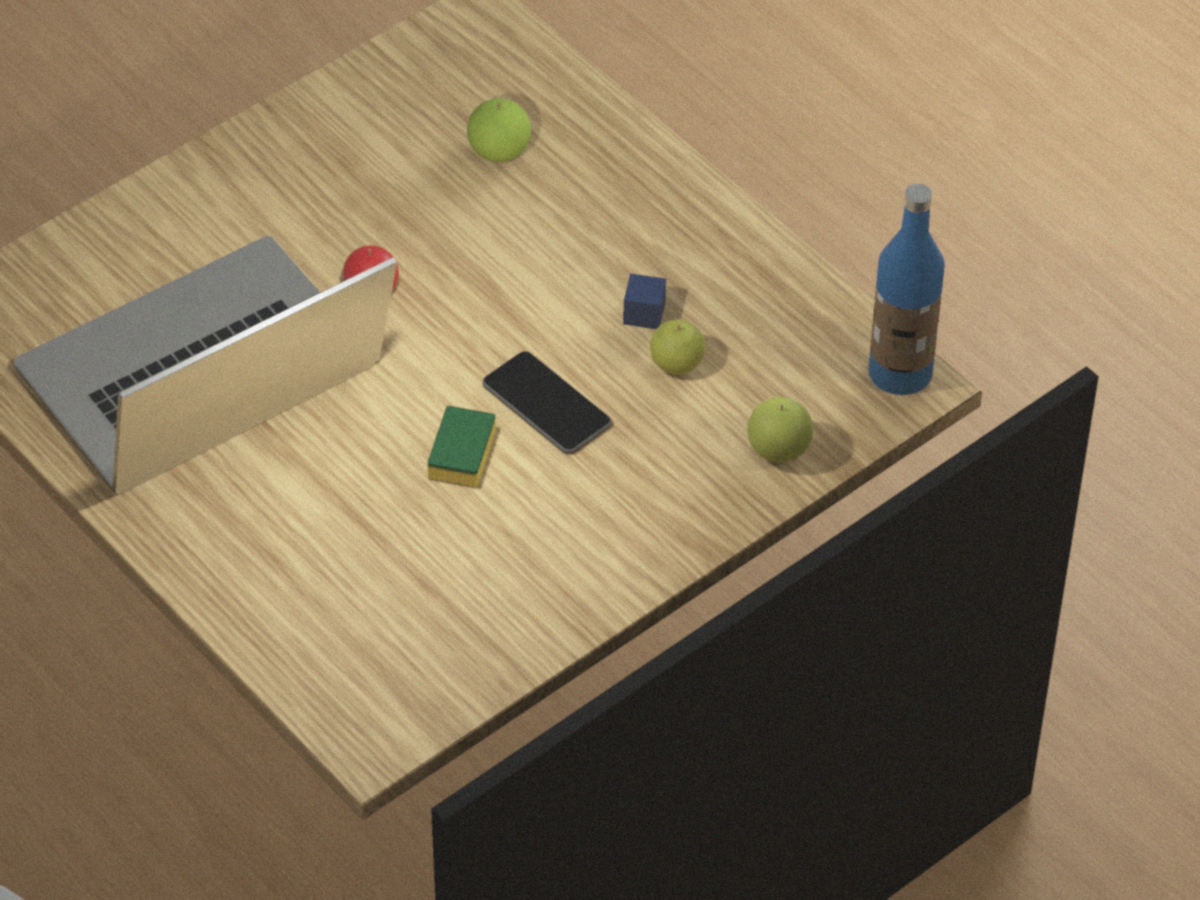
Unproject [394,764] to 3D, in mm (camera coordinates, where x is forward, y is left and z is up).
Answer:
(4191, 221, -339)

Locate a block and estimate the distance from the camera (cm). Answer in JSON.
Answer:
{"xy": [644, 301], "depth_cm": 456.6}

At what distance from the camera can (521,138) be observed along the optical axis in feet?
15.520

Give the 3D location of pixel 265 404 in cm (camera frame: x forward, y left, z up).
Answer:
(446.4, 38.4, 5.2)

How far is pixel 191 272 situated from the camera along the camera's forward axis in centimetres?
463.3

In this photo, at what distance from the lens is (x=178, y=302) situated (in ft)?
15.097

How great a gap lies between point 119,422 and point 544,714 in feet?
3.164

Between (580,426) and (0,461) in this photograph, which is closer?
(580,426)

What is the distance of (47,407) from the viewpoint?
4502 millimetres

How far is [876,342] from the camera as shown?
449.2 cm

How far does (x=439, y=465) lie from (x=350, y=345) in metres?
0.179

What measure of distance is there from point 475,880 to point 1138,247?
1902mm

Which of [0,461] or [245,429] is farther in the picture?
[0,461]

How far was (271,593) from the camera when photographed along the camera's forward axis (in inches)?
170.82

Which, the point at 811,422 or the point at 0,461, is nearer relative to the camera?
the point at 811,422

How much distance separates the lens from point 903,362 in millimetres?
4489

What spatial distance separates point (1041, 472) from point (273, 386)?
87.8 centimetres

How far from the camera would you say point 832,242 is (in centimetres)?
558.3

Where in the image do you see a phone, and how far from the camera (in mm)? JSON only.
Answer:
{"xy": [547, 402], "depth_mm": 4511}
